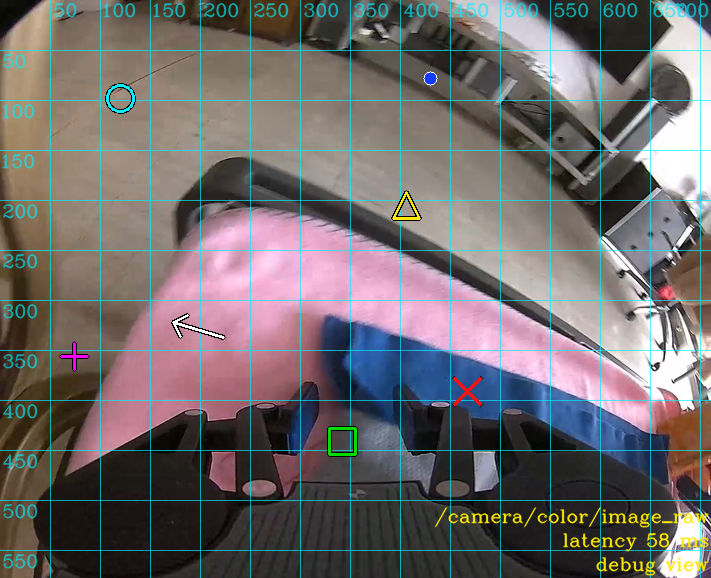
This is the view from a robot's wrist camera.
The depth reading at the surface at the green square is 14.2 cm.
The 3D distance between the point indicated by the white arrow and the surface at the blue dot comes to 197.7 cm.
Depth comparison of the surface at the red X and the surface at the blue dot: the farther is the surface at the blue dot.
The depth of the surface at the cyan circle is 73.5 cm.
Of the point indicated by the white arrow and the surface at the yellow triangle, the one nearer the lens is the point indicated by the white arrow.
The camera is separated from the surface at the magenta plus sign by 39.7 cm.
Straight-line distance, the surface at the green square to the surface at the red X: 7.0 cm.
